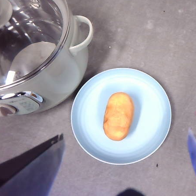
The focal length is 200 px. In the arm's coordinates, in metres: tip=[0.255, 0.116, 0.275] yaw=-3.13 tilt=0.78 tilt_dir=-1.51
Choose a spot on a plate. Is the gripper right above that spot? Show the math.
Plate: pixel (151, 102)
Going straight down, the gripper lands at: (132, 169)
Error right in the picture ≈ 0.042 m
Error up in the picture ≈ 0.135 m
Picture right, in the arm's axes = (cos(yaw), sin(yaw)) = (cos(-3.13), sin(-3.13)) = (-1.000, -0.012)
Picture up, in the arm's axes = (-sin(yaw), cos(yaw)) = (0.012, -1.000)
Move = error right × picture right + error up × picture up = 0.042 × (-1.000, -0.012) + 0.135 × (0.012, -1.000) = (-0.040, -0.136) m
Target = tip + move = (0.255, 0.116) + (-0.040, -0.136) = (0.215, -0.020) m
Length of the move = √((-0.040)² + (-0.136)²) = 0.142 m
Lined up (within 0.02 m)? 0.142 ≥ 0.02, so no
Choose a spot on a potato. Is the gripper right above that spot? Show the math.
Potato: pixel (118, 116)
Going straight down, the gripper lands at: (132, 169)
Error right in the picture ≈ -0.024 m
Error up in the picture ≈ 0.086 m
Picture right, in the arm's axes = (cos(yaw), sin(yaw)) = (cos(-3.13), sin(-3.13)) = (-1.000, -0.012)
Picture up, in the arm's axes = (-sin(yaw), cos(yaw)) = (0.012, -1.000)
Move = error right × picture right + error up × picture up = -0.024 × (-1.000, -0.012) + 0.086 × (0.012, -1.000) = (0.025, -0.086) m
Target = tip + move = (0.255, 0.116) + (0.025, -0.086) = (0.280, 0.030) m
Length of the move = √(0.025² + (-0.086)²) = 0.090 m
Lined up (within 0.02 m)? 0.090 ≥ 0.02, so no
